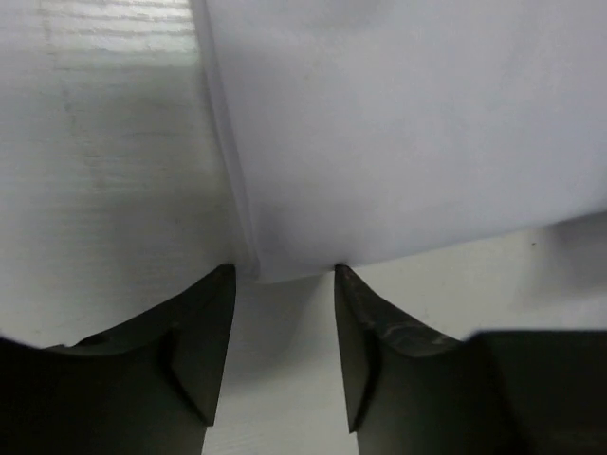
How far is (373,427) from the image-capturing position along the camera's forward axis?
7.6 cm

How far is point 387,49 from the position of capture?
0.134 m

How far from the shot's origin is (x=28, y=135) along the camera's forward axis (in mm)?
114

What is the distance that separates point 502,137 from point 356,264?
0.280ft

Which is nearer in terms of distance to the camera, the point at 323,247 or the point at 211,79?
the point at 211,79

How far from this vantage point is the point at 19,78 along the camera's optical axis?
0.354 ft

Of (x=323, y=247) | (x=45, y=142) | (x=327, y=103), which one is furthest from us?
(x=323, y=247)

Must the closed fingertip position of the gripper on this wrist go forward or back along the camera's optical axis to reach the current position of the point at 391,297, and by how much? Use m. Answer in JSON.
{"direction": "forward", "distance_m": 0.029}

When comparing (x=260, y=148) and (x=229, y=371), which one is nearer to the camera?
(x=260, y=148)

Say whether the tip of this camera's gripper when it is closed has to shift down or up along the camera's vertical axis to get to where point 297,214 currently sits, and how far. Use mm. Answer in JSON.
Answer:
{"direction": "up", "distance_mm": 23}

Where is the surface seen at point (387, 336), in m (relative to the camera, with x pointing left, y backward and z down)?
(-0.019, -0.078, 0.022)

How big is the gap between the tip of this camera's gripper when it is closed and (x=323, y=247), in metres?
0.021

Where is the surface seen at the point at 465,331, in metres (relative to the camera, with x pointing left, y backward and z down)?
(-0.093, -0.204, 0.055)

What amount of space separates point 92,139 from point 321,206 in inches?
3.31

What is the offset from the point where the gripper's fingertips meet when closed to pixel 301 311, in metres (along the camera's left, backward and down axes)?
(-0.007, -0.018, 0.019)

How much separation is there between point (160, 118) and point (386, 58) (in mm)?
83

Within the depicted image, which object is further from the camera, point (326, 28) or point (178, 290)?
point (178, 290)

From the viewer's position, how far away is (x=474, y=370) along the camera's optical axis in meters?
0.038

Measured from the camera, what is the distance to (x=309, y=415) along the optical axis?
0.636ft

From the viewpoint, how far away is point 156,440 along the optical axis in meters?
0.075

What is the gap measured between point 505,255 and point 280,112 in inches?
5.45

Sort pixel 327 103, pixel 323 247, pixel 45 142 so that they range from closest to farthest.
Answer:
1. pixel 45 142
2. pixel 327 103
3. pixel 323 247

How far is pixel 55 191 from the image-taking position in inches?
4.78

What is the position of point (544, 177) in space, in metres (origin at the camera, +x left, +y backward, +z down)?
(-0.120, -0.178, -0.026)

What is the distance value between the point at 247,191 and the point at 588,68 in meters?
0.159

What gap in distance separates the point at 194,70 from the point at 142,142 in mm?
29

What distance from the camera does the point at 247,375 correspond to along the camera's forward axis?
172 millimetres
